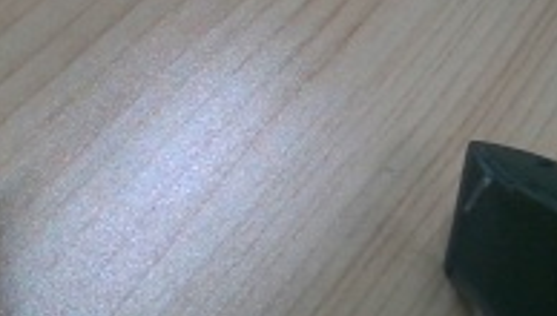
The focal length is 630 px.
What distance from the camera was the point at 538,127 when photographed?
12.7 cm

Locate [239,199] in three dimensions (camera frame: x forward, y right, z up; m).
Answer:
(0.110, -0.007, -0.007)

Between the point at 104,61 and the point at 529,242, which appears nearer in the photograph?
the point at 529,242

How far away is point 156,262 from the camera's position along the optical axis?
0.10m

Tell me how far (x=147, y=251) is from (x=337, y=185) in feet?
0.12

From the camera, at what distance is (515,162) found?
3.30 inches

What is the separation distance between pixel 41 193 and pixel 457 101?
8.0 centimetres

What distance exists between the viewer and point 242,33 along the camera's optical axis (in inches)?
4.97

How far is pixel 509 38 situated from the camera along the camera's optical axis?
5.35 inches

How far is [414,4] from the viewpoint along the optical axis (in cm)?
13.7

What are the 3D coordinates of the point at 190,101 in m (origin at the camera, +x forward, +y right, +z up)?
(0.117, -0.017, 0.011)

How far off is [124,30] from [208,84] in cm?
2.1

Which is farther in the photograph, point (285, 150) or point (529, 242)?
point (285, 150)

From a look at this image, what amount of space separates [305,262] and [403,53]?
0.05 metres

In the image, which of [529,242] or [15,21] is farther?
[15,21]

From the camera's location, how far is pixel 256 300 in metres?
0.10

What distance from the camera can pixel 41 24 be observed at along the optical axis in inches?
4.70

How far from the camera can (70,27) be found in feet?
0.40

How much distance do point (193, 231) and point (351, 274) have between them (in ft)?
0.09

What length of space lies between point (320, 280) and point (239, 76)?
0.04 metres

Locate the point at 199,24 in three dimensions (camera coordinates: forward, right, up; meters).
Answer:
(0.126, -0.016, 0.027)
